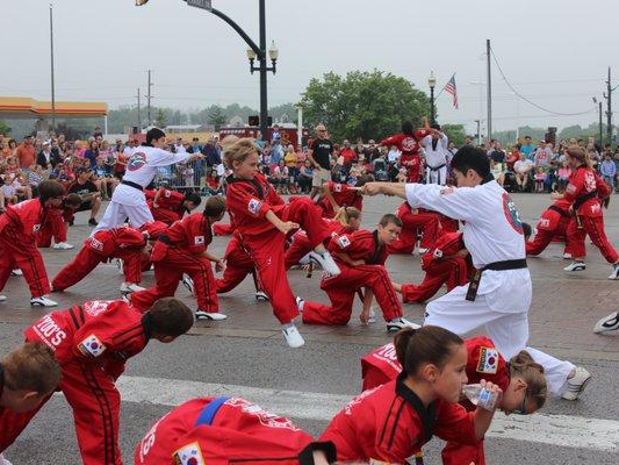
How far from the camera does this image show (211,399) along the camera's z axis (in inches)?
140

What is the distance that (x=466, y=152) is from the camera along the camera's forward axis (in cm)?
572

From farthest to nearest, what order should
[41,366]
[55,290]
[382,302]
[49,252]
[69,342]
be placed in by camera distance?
[49,252]
[55,290]
[382,302]
[69,342]
[41,366]

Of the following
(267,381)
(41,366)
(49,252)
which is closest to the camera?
(41,366)

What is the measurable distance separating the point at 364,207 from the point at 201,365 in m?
14.8

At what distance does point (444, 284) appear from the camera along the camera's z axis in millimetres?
10161

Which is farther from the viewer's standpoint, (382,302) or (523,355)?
(382,302)

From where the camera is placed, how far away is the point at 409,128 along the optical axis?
16921 mm

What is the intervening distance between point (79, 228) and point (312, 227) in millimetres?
11644

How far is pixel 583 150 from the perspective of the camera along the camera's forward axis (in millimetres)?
11034

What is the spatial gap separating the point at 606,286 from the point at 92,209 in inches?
496

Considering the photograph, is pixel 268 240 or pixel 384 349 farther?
pixel 268 240

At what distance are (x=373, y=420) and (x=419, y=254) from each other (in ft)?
33.7

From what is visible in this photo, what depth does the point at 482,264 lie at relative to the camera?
5.64 m

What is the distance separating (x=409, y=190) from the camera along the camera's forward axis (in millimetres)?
5728

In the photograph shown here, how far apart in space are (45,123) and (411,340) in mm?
57459

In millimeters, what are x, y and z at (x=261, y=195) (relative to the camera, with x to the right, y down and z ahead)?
(-455, -350, 7805)

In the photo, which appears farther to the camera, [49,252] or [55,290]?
[49,252]

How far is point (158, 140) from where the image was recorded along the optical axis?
12.0m

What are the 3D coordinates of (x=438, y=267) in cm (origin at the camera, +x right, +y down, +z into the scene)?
(145, 40, 912)

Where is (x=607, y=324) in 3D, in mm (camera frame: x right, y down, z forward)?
(2815, 871, 7642)

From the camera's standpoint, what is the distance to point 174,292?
31.7 feet

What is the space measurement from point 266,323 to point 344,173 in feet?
59.4
